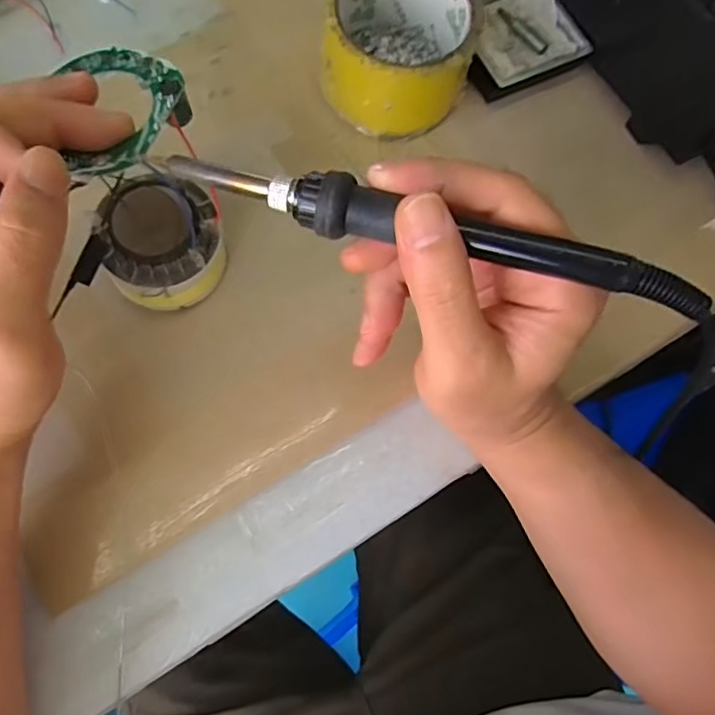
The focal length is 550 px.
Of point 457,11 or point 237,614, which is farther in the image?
point 457,11

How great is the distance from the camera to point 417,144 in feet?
1.177

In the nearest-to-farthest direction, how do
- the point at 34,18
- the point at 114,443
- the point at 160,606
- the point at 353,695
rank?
the point at 160,606
the point at 114,443
the point at 34,18
the point at 353,695

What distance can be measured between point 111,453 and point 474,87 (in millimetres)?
307

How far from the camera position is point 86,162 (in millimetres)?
220

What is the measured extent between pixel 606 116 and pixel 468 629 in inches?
14.81

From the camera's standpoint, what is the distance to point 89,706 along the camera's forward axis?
0.788ft

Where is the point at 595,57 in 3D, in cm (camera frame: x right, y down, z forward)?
(14.5, -18.2, 37.8)

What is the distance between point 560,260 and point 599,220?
178 millimetres

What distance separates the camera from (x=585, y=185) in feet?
1.173

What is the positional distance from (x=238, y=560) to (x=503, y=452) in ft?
0.462

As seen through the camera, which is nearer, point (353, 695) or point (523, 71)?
point (523, 71)

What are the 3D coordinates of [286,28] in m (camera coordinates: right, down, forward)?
(-0.047, -0.204, 0.372)

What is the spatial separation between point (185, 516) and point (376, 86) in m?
0.254

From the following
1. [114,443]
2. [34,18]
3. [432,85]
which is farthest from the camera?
[34,18]

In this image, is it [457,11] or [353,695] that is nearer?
[457,11]

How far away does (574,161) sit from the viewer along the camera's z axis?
0.361 metres

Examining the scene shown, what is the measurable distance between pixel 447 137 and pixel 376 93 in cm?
5.6

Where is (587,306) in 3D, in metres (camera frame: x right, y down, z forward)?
(0.082, -0.017, 0.210)

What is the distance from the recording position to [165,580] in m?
0.260

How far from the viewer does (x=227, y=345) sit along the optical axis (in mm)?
310

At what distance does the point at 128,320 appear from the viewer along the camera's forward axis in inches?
11.75

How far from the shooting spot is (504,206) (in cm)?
20.3
